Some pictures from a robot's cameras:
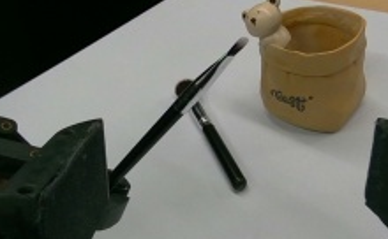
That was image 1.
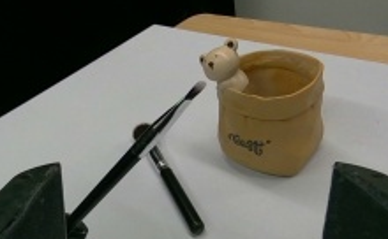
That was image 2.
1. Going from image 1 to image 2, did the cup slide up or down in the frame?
down
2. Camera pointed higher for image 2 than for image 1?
yes
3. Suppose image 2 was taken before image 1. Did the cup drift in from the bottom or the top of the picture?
the bottom
